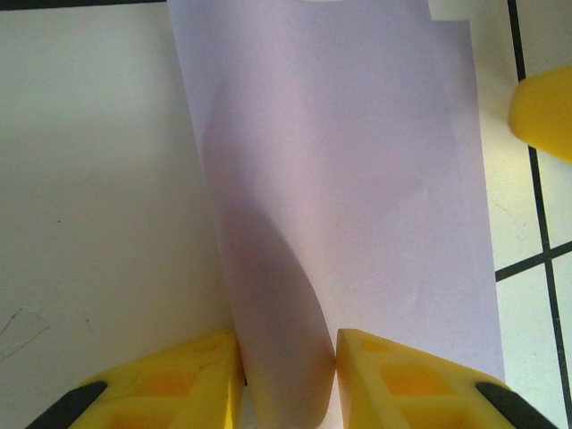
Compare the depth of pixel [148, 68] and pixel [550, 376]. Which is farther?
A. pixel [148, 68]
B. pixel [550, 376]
B. pixel [550, 376]
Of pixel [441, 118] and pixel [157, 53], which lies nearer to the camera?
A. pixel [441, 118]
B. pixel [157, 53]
B. pixel [157, 53]
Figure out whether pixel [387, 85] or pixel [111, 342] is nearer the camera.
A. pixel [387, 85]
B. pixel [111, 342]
B. pixel [111, 342]
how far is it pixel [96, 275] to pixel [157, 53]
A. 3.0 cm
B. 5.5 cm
B. 5.5 cm
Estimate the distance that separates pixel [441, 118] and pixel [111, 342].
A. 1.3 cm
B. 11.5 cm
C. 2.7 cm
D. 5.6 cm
B. 11.5 cm
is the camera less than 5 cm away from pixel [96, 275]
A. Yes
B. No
B. No
